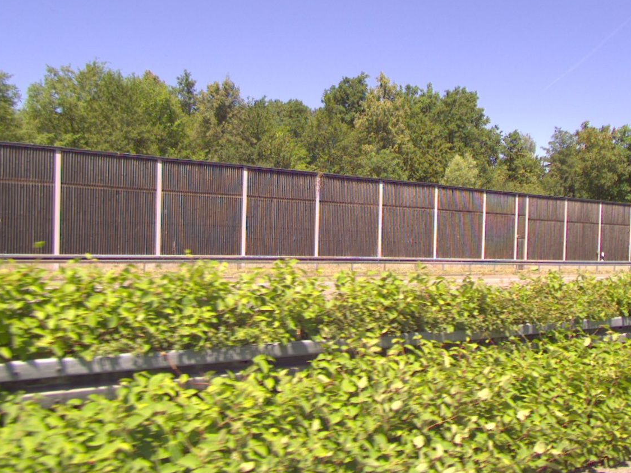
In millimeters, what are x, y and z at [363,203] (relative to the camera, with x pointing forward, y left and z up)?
(29561, -2553, 1708)

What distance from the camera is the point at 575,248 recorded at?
129 feet

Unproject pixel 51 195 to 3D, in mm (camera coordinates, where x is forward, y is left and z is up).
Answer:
(21648, 10366, 1549)

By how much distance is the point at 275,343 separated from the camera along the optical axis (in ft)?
13.0

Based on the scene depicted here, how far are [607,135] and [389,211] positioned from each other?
933 inches

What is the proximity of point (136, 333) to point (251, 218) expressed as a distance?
74.5ft

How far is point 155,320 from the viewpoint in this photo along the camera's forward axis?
364 centimetres

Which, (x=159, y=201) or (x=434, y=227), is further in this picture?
(x=434, y=227)

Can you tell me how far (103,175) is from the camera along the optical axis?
22649 millimetres

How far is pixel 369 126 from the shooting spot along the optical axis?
4979cm

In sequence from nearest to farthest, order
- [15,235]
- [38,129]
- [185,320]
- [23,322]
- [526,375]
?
[23,322] < [185,320] < [526,375] < [15,235] < [38,129]

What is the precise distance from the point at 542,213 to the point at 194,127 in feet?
89.9

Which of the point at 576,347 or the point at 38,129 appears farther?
the point at 38,129

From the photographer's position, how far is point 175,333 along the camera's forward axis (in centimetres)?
365

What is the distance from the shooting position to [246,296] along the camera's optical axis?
4.06 m

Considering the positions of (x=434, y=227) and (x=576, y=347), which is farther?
(x=434, y=227)

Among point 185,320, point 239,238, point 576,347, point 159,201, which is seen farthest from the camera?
point 239,238

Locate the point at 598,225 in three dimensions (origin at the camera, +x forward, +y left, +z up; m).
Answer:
(40.64, -20.75, 0.77)

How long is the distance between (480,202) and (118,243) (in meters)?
21.6

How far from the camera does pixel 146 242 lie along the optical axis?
77.4 feet

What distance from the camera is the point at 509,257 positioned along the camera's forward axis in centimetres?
3236

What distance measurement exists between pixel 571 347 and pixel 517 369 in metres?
1.67

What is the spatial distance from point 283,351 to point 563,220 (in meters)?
38.6
